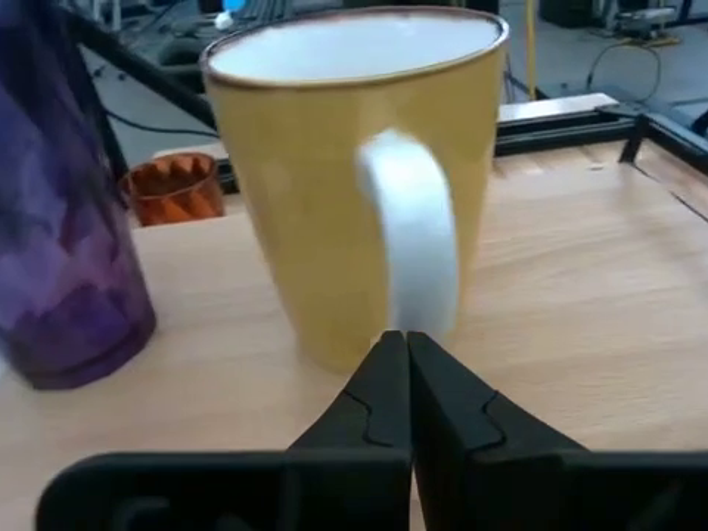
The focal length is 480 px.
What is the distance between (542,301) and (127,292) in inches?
7.21

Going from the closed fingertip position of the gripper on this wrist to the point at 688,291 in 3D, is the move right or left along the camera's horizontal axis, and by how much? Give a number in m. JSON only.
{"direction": "right", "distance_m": 0.140}

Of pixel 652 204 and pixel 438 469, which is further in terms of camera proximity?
pixel 652 204

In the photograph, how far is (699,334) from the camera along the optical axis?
19.4 centimetres

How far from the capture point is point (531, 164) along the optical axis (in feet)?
2.135

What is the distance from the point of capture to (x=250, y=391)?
193 mm

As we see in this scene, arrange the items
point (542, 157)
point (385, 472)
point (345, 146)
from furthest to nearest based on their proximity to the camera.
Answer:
point (542, 157), point (345, 146), point (385, 472)

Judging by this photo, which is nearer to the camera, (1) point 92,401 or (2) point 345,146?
(2) point 345,146

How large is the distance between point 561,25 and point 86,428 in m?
5.302

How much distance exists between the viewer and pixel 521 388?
182 mm

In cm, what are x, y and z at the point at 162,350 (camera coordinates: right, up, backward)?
(-8.5, -3.8, -21.6)

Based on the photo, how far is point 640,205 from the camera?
0.899 feet

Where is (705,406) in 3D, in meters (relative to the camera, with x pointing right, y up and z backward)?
(0.127, -0.051, -0.168)

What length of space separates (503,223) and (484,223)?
0.011m

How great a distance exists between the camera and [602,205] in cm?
27.8

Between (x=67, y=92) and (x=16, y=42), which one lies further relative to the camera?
(x=67, y=92)

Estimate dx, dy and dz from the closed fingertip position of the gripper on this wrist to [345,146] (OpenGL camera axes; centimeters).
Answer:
(-1.6, 5.2, -2.4)

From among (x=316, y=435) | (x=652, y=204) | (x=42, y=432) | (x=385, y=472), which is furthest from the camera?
(x=652, y=204)

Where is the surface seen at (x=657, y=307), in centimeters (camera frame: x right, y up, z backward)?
(13.5, -1.9, -20.8)

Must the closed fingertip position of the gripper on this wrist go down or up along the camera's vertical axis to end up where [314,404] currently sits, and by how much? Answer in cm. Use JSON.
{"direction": "down", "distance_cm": 3.4}

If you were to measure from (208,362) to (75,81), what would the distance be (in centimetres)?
11.8

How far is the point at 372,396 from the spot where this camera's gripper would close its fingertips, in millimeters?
37

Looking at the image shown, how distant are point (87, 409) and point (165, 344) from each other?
0.131ft

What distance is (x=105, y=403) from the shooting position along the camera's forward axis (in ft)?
0.643

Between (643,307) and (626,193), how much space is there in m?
0.105

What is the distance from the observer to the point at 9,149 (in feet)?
0.492

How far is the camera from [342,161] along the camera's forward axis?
0.442 feet
